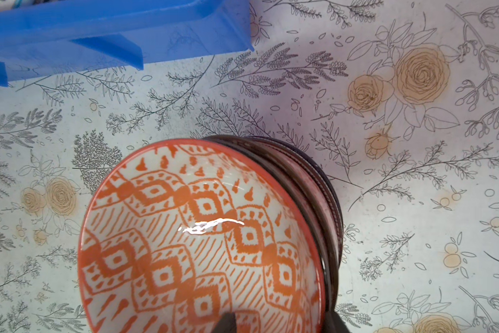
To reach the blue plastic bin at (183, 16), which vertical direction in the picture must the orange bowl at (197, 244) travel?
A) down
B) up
B) up
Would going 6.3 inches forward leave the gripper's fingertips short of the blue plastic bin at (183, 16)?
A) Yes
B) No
B) No
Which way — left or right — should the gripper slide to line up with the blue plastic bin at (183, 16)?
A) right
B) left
B) left
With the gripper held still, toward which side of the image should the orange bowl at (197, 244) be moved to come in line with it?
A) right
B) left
A) right
